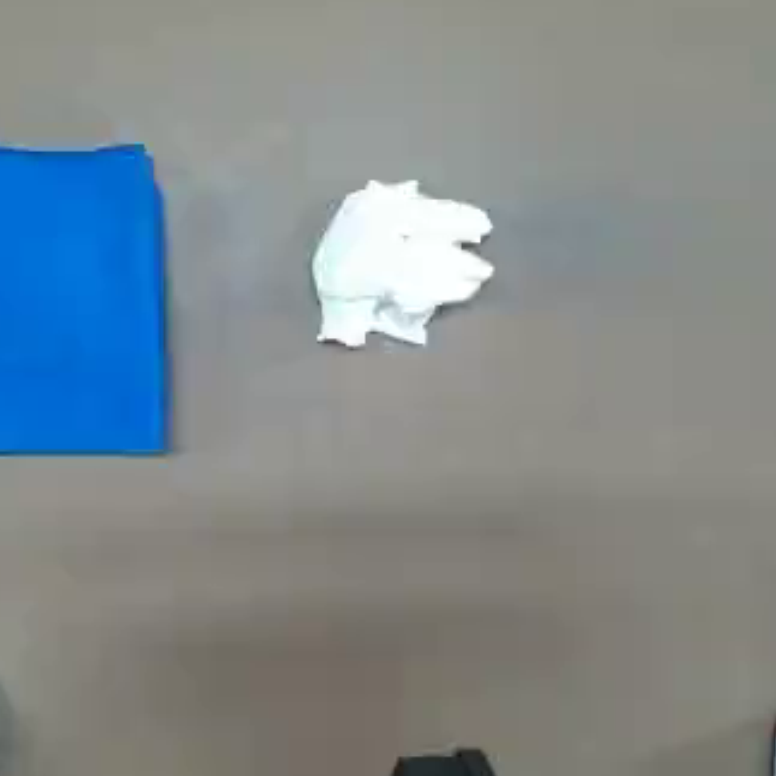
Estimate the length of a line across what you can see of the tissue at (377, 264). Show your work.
Actual span ≈ 10.5 cm
Endpoints: (313, 264), (488, 264)
Span in pixels = 488 - 313 = 175 px
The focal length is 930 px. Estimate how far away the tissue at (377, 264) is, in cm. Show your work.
Depth = focal length × actual span / span in pixels = 930 × 10.5 / 175 = 55.8 cm
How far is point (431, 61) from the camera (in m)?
0.560
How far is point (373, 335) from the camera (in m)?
0.585
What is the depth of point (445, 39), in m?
0.558
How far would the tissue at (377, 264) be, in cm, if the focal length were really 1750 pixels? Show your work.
Depth = focal length × actual span / span in pixels = 1750 × 10.5 / 175 = 105.0 cm
